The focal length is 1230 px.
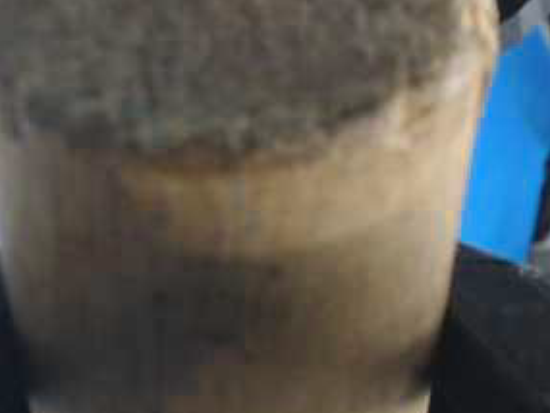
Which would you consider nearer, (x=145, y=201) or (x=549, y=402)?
(x=145, y=201)

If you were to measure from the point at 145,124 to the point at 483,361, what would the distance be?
0.163ft

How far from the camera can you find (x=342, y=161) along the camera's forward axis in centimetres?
8.0

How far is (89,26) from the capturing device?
83mm

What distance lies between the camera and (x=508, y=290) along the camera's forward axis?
13.0 cm

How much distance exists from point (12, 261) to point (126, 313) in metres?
0.013

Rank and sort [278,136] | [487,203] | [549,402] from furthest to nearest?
[487,203] → [549,402] → [278,136]

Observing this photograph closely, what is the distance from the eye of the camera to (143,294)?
0.087 meters

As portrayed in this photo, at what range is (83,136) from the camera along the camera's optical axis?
7.8cm

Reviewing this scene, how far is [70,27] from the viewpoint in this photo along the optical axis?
0.083 metres

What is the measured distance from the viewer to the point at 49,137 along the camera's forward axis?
0.260 feet

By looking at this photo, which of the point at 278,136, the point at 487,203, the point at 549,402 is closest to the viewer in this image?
the point at 278,136

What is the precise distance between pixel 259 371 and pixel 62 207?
0.068 feet

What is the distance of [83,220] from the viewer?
8.3 cm

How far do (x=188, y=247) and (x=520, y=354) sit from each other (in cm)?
4.2

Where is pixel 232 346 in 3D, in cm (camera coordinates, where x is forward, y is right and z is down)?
(9.0, -0.3, 1.0)

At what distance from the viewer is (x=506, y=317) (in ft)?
0.395

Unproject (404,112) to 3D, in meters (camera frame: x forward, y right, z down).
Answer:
(0.081, 0.008, -0.006)

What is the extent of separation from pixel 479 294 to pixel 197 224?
55 millimetres

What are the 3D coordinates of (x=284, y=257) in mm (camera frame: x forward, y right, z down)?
(84, 1, 3)

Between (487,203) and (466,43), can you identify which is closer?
(466,43)
